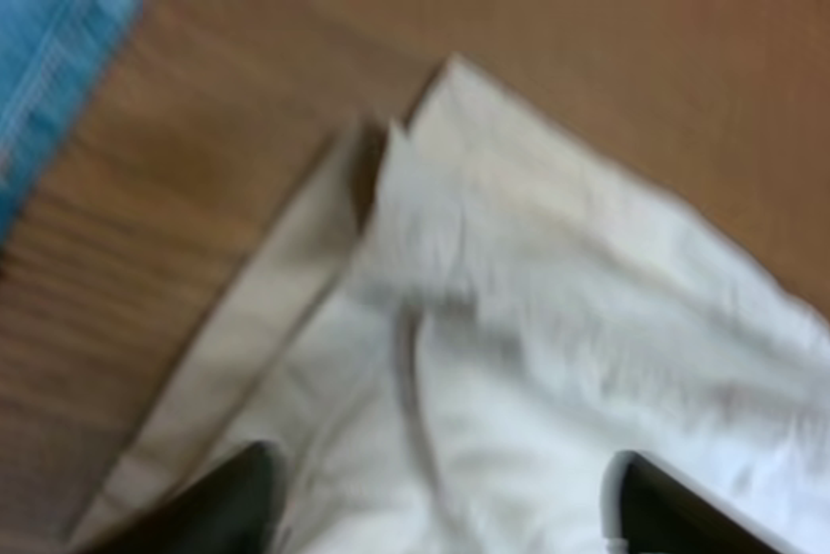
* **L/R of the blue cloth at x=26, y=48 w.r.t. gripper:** left
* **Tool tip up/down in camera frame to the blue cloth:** up
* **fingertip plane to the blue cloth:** 10.2 cm
